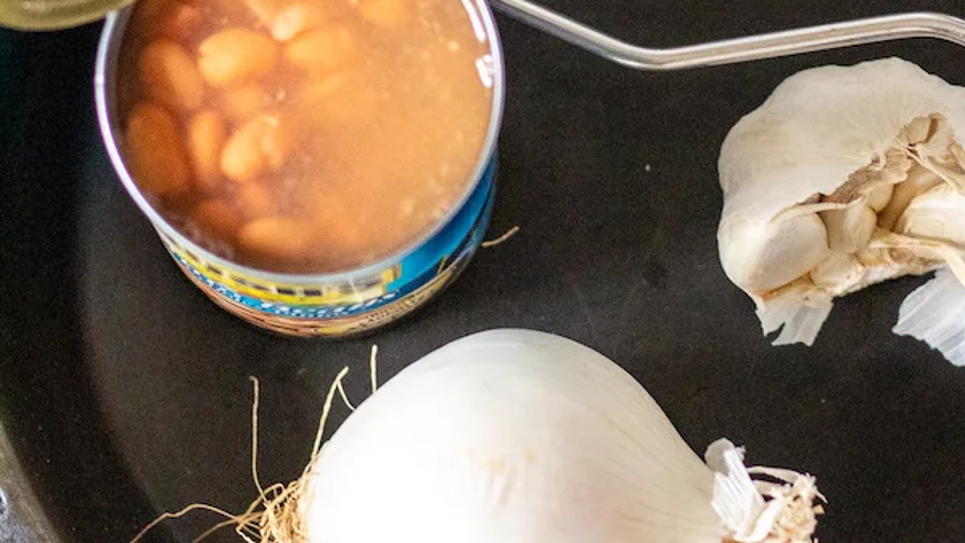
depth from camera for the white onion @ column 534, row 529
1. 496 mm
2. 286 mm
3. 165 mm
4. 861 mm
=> 1
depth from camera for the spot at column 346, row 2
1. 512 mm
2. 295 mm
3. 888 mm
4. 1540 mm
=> 1
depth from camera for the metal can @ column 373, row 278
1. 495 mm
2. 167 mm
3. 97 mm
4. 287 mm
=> 1
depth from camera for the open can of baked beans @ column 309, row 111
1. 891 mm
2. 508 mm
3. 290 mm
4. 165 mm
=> 2
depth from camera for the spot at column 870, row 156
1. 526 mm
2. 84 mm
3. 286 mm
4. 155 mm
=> 1
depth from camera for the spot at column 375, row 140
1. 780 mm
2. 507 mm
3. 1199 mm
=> 2
